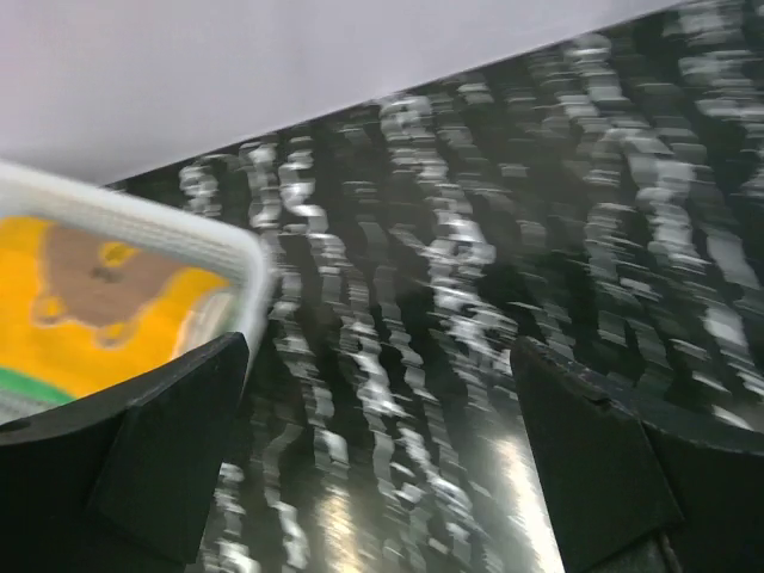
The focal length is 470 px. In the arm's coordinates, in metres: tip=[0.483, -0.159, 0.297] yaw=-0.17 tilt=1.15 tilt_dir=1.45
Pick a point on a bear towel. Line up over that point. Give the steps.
Bear towel: at (109, 305)
Going straight down, the gripper lands at: (409, 401)
Gap right in the picture ≈ -0.257 m
Gap up in the picture ≈ 0.074 m
Picture right, in the arm's axes = (cos(yaw), sin(yaw)) = (cos(-0.17), sin(-0.17)) = (0.986, -0.169)
Picture up, in the arm's axes = (-sin(yaw), cos(yaw)) = (0.169, 0.986)
Move = gap right * picture right + gap up * picture up = -0.257 * (0.986, -0.169) + 0.074 * (0.169, 0.986) = (-0.241, 0.116) m
Target = tip + move = (0.483, -0.159) + (-0.241, 0.116) = (0.242, -0.043) m
Distance to move = sqrt((-0.241)^2 + 0.116^2) = 0.267 m
Lined up already (within 0.02 m)? 0.267 >= 0.02, so no
